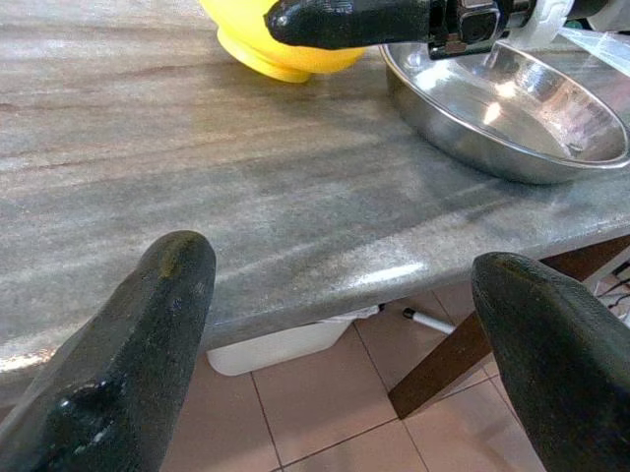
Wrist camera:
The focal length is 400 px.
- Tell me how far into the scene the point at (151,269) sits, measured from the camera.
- Maybe 78 mm.
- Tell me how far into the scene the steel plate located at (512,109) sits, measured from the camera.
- Maybe 264 mm.
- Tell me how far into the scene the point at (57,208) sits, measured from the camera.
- Maybe 129 mm.
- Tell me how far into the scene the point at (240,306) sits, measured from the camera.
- Maybe 123 mm.
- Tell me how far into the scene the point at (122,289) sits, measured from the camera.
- Maybe 73 mm.
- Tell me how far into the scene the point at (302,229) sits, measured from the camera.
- Maybe 151 mm.
